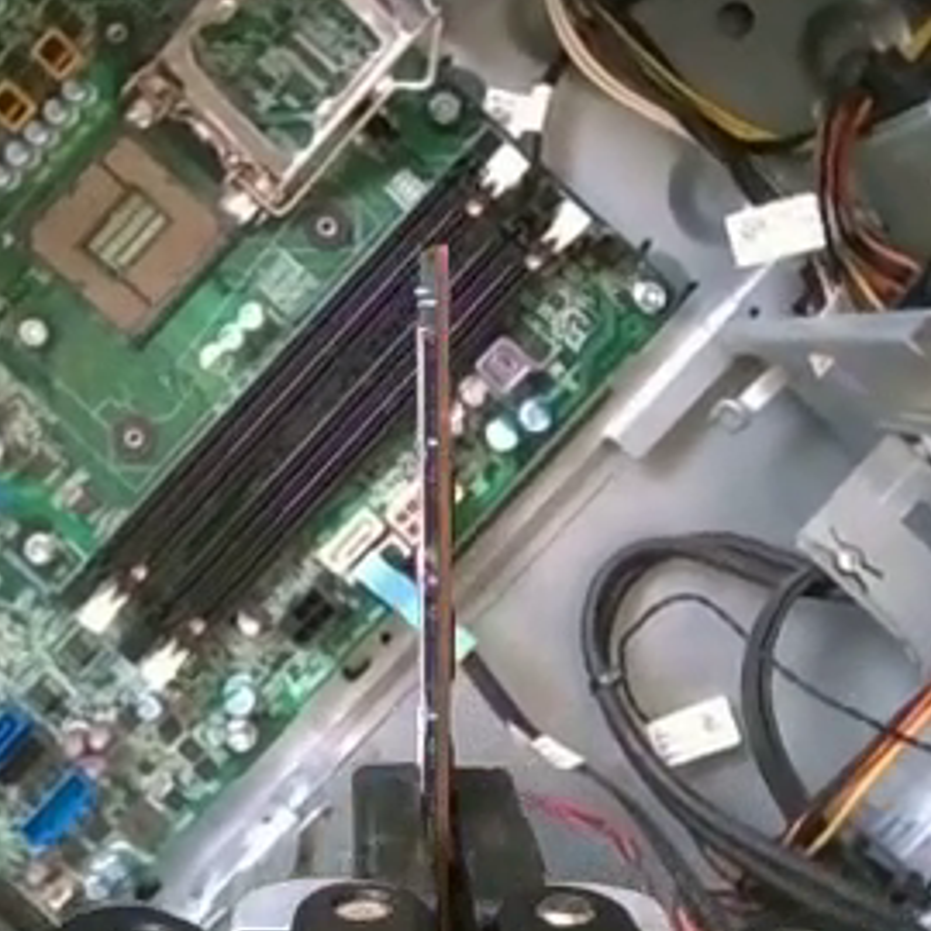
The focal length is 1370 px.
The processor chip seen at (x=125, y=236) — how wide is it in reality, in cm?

Roughly 4.0 cm.

